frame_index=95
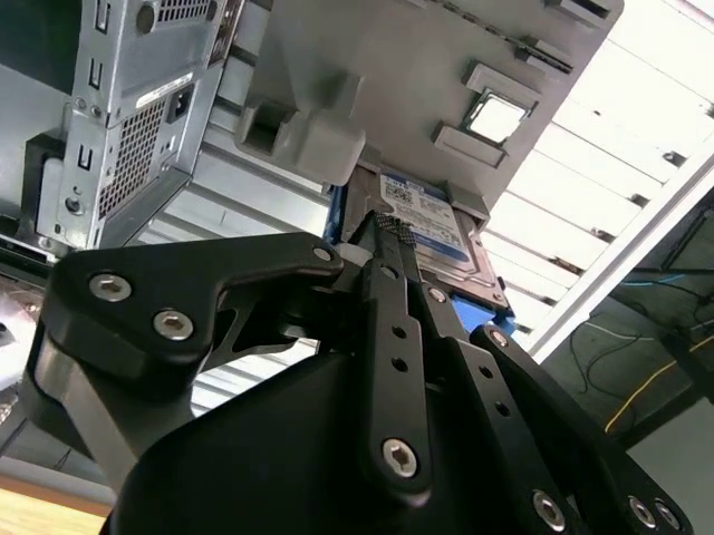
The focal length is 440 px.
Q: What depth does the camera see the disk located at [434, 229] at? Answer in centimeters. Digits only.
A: 28.8
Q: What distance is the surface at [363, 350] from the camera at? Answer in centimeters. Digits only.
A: 8.6
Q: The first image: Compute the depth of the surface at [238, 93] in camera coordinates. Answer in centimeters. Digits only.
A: 34.0
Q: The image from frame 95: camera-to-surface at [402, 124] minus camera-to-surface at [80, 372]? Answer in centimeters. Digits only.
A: 27.0
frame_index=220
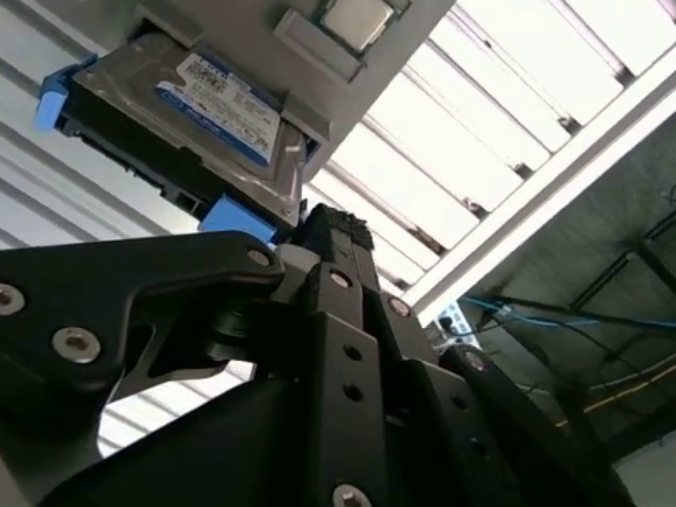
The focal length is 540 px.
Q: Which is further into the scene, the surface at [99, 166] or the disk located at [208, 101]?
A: surface at [99, 166]
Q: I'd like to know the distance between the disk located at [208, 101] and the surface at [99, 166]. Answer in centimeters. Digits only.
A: 15.6
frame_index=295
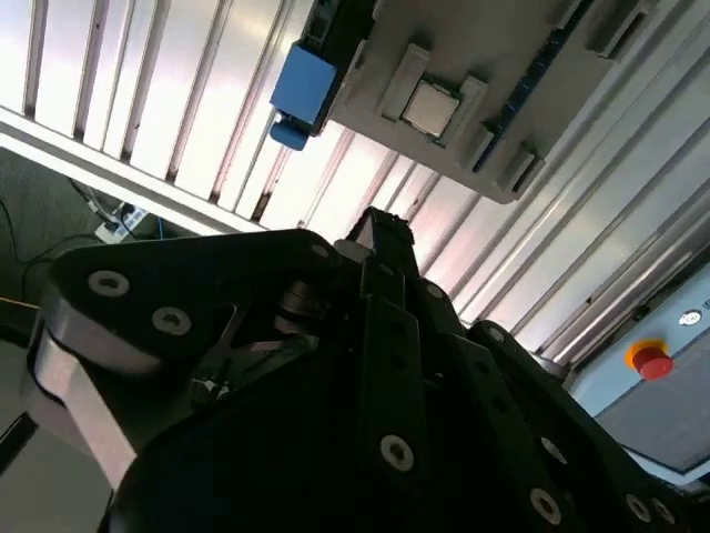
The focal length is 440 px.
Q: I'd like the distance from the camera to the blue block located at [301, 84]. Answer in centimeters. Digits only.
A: 18.4
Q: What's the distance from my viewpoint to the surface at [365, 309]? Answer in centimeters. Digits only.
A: 9.6
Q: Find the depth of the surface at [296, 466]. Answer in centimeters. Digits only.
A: 6.3
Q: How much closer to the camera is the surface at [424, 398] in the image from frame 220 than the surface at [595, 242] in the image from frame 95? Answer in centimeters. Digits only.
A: 30.3
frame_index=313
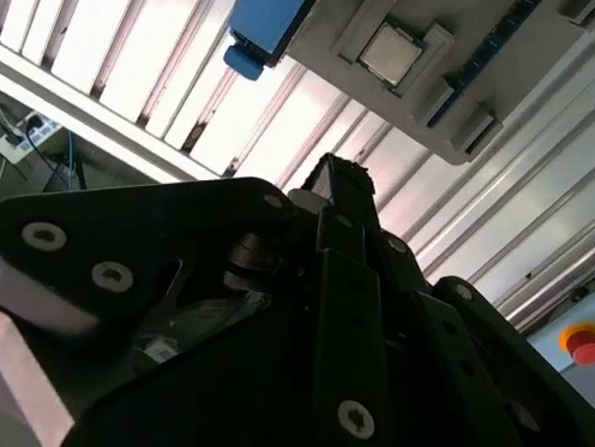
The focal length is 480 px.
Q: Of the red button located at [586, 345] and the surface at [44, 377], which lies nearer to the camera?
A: surface at [44, 377]
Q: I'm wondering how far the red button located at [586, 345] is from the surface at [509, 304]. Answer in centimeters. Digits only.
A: 7.5
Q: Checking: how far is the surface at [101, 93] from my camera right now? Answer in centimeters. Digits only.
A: 37.7
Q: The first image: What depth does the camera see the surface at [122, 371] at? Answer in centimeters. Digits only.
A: 6.6
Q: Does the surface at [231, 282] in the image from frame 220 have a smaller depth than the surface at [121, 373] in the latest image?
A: No
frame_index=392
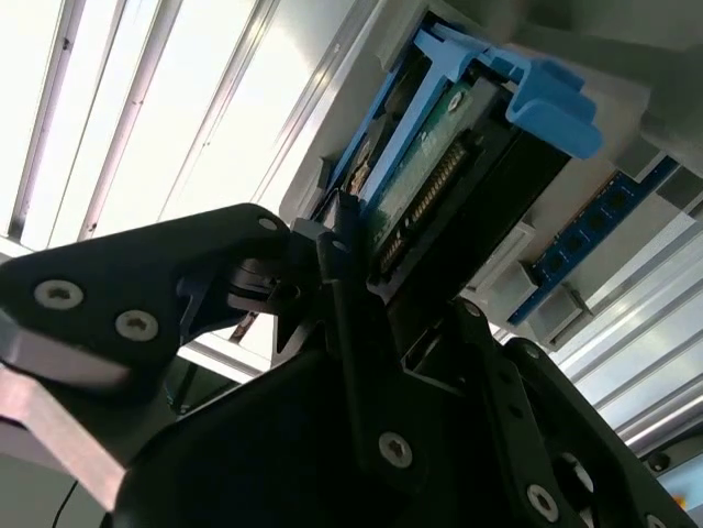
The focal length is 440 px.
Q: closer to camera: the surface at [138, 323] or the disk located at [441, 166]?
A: surface at [138, 323]
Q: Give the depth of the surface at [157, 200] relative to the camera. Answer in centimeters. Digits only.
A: 26.8
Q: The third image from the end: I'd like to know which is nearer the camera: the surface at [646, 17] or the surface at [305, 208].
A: surface at [646, 17]
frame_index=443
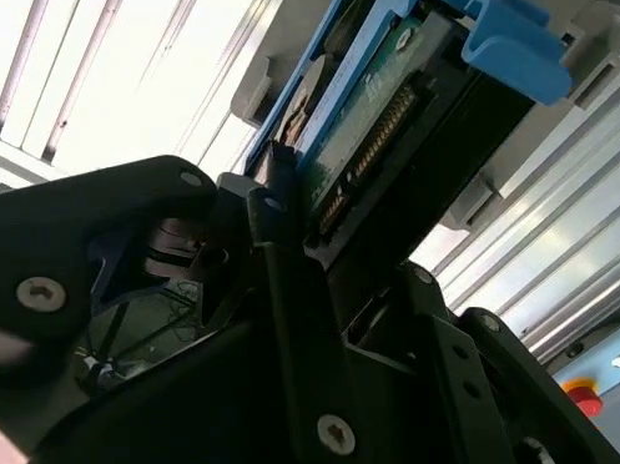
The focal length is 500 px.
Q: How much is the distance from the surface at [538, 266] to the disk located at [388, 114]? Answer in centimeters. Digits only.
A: 37.1
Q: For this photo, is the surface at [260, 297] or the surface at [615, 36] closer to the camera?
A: surface at [260, 297]
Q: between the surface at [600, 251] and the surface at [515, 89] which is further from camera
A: surface at [600, 251]
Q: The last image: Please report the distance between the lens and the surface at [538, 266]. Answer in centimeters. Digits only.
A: 43.3
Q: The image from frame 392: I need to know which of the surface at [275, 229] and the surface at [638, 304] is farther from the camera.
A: surface at [638, 304]
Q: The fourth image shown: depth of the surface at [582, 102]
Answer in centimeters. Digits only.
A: 34.7
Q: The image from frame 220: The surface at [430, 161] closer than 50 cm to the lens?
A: Yes
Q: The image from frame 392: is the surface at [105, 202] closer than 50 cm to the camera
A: Yes
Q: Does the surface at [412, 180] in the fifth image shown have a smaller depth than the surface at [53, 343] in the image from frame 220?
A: No
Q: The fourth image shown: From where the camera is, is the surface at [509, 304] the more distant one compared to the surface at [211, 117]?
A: Yes
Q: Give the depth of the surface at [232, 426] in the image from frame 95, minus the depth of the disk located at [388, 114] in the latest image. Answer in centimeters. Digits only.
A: -4.9
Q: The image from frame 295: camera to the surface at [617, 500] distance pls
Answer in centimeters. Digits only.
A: 7.8
